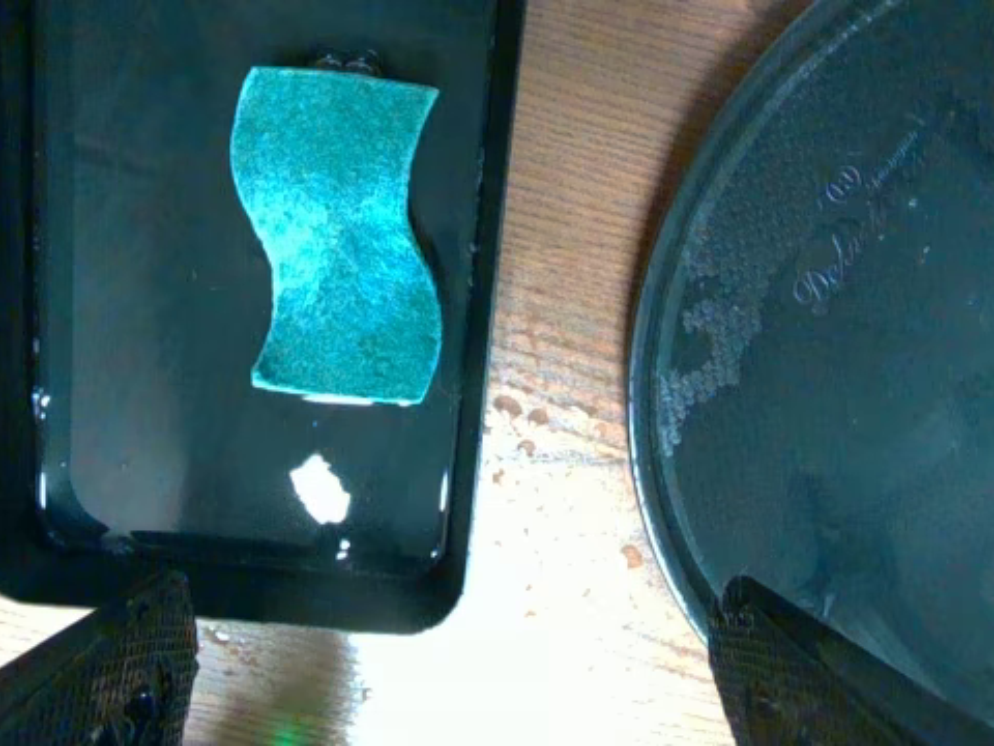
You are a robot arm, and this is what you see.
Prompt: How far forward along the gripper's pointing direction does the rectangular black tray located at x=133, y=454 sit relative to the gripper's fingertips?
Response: Something like 0.164 meters.

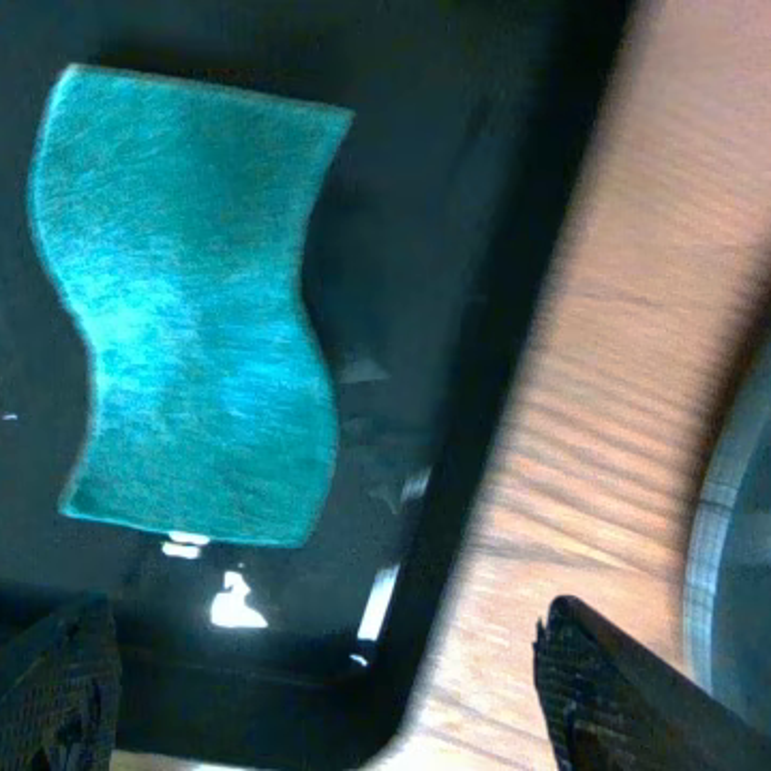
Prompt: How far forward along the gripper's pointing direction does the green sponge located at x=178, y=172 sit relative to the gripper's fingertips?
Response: Something like 0.100 meters.

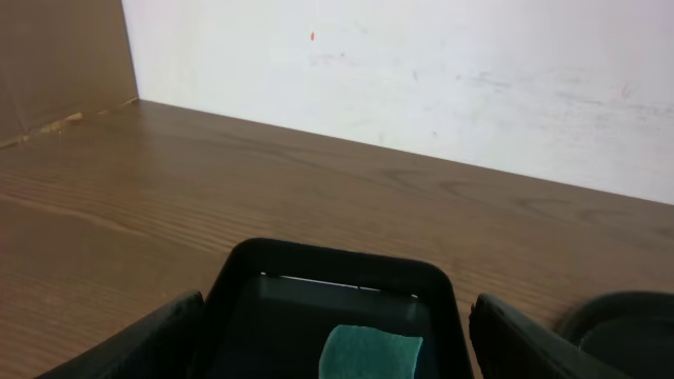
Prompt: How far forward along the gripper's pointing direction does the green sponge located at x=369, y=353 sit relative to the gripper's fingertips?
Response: Something like 0.089 meters.

